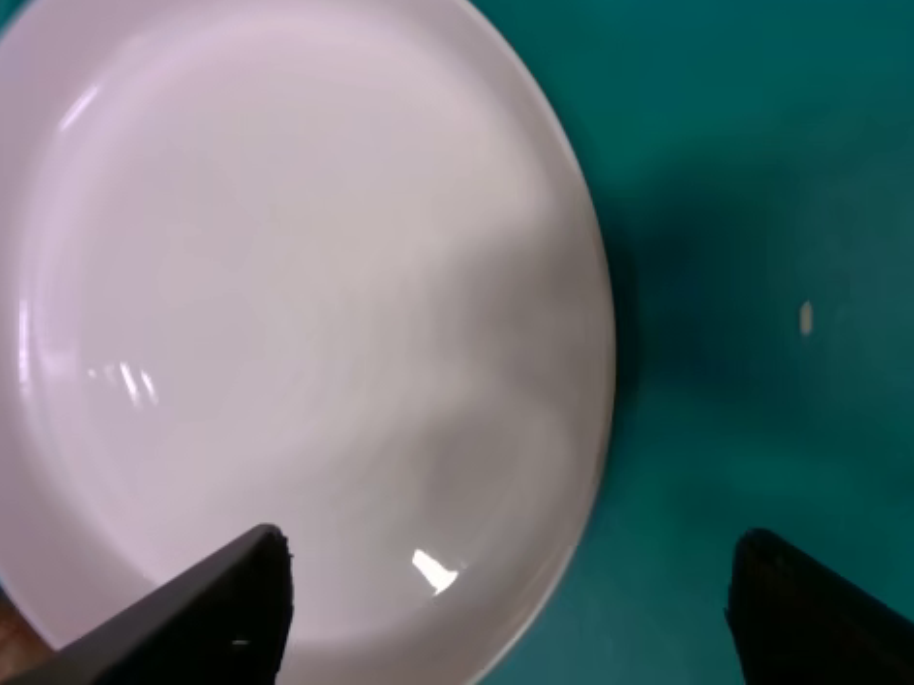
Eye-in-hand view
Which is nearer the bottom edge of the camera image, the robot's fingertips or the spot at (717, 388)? the robot's fingertips
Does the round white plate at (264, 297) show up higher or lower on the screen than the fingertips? higher
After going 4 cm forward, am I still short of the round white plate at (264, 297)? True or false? true
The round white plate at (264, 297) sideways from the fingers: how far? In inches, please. left: 2.5 in
